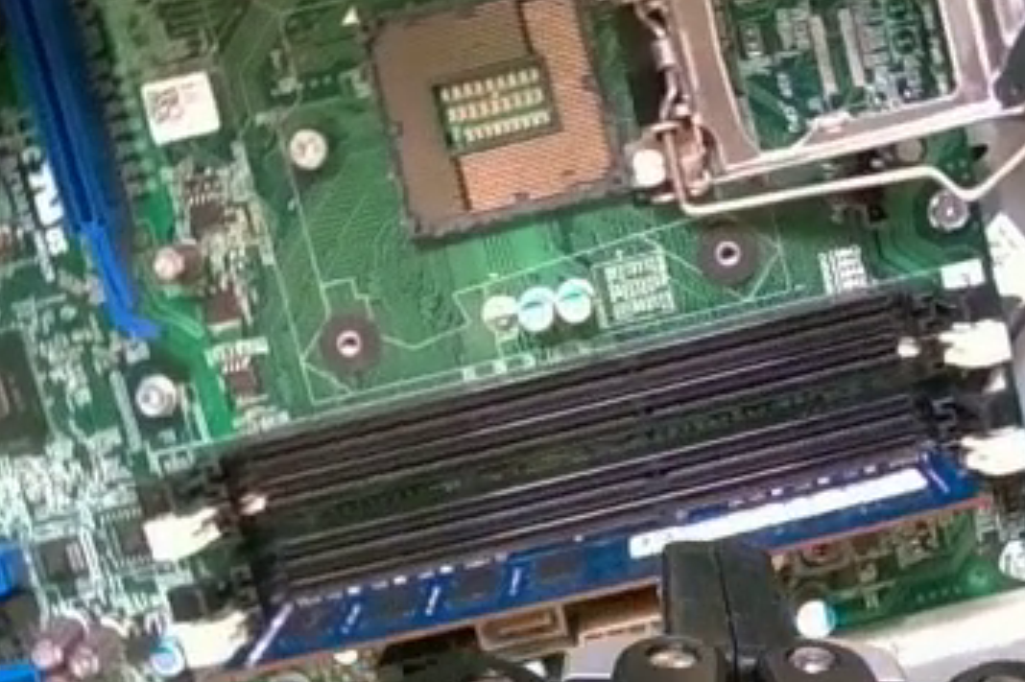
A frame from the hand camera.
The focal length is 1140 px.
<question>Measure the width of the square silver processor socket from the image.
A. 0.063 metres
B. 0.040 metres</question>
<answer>B. 0.040 metres</answer>
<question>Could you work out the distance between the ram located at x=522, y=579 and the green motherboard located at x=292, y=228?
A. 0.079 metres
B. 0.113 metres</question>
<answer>A. 0.079 metres</answer>
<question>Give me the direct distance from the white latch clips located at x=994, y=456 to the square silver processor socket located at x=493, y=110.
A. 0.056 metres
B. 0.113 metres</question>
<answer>B. 0.113 metres</answer>
